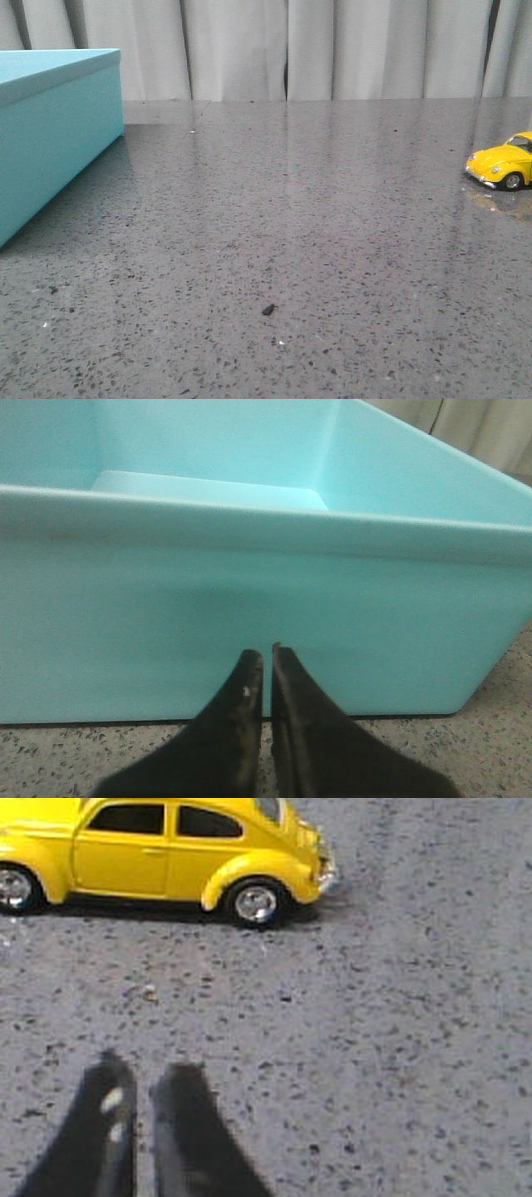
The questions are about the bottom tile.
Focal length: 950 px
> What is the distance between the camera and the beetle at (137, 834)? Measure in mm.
256 millimeters
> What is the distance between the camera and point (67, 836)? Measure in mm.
253 millimeters
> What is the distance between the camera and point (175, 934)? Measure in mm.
267 millimeters
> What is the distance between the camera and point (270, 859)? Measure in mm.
265 millimeters
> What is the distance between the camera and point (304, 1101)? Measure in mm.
224 millimeters
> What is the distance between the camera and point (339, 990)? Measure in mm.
257 millimeters
